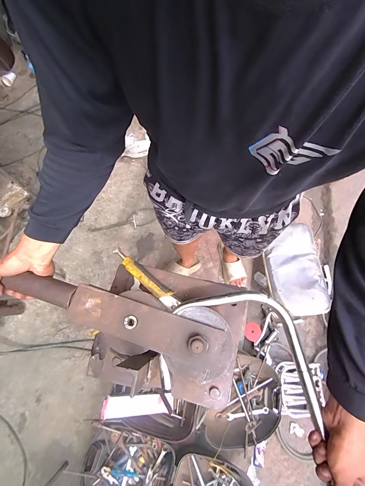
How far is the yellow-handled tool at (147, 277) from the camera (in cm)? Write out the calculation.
Edge pixels: (113, 249), (177, 306)
Physical size across the line of sight ≈ 18.2 cm
Apparent size = sqrt((177 - 113)^2 + (306 - 249)^2) = 86 px
Focal length ≈ 250 px
Distance from the camera = focal length * physical size / apparent size = 250 * 18.2 / 86 = 52.9 cm
